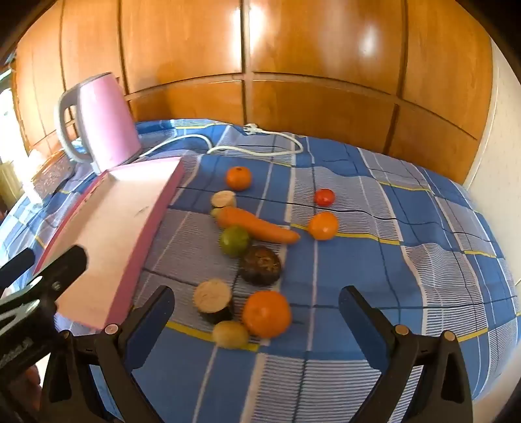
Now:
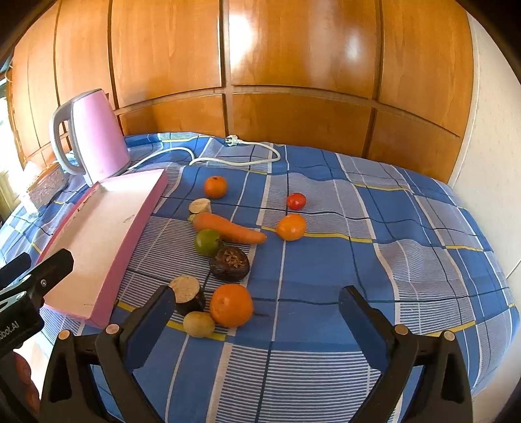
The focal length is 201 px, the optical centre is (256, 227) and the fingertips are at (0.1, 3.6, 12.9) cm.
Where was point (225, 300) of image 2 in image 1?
[261, 310]
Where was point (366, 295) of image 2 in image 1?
[398, 300]
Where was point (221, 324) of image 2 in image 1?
[255, 334]
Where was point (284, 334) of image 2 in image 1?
[321, 343]
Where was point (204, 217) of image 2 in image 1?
[229, 212]
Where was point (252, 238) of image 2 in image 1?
[283, 237]
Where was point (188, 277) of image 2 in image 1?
[216, 282]
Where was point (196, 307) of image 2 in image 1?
[227, 316]
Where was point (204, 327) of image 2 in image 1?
[237, 338]
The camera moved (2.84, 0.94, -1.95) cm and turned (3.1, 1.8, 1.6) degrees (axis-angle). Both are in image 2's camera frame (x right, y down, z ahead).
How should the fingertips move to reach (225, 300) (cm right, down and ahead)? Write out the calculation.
Same point in image 1: (261, 310)
Lens distortion: too large to triangulate
Estimated depth ≈ 16.1 cm
Right of the camera ≈ -2.7 cm
Down from the camera ≈ 6.2 cm
Offset = (right, down, depth) − fingertips = (-2.7, 6.2, 16.1) − (0.1, 3.6, 12.9) = (-2.8, 2.6, 3.2) cm
Would the fingertips close on that exact spot? no
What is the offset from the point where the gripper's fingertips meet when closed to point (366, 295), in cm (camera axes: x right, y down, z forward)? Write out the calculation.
Same point in image 1: (398, 300)
Lens distortion: too large to triangulate
Estimated depth ≈ 18.0 cm
Right of the camera ≈ 11.6 cm
Down from the camera ≈ 7.2 cm
Offset = (right, down, depth) − fingertips = (11.6, 7.2, 18.0) − (0.1, 3.6, 12.9) = (11.5, 3.6, 5.1) cm
Would the fingertips close on that exact spot? no
